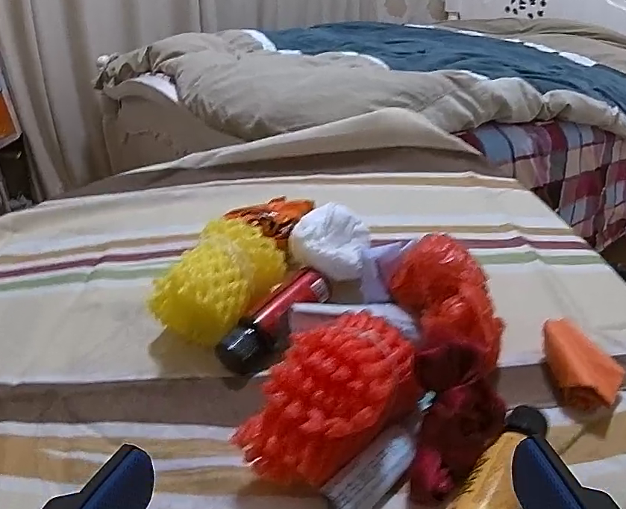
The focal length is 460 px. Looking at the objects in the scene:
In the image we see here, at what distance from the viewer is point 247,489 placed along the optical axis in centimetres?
16.0

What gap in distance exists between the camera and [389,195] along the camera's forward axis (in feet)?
1.24

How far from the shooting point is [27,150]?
1.56 meters

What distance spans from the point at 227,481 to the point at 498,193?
0.33 meters

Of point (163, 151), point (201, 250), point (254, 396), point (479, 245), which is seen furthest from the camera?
point (163, 151)

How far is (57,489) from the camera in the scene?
6.13 inches

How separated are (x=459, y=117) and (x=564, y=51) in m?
1.47

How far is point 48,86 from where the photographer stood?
156.2cm

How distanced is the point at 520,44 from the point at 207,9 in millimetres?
1314

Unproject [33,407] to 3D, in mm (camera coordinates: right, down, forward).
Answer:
(-146, 73, 195)

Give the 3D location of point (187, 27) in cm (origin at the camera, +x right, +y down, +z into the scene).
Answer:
(-54.6, -100.9, 179.1)

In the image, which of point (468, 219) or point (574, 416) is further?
point (468, 219)

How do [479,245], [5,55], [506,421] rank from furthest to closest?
[5,55], [479,245], [506,421]

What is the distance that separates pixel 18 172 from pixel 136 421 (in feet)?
5.94

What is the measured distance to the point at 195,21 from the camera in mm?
1776

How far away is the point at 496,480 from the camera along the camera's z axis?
0.449ft

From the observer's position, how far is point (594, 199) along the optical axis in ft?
2.92

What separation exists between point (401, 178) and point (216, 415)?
0.28m

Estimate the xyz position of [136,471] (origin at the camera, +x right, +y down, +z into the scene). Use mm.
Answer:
(-43, 51, 96)

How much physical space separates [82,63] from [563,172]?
1765 mm

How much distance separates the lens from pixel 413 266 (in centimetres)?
21.7

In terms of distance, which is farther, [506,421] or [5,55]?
[5,55]

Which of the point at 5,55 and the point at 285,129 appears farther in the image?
the point at 5,55
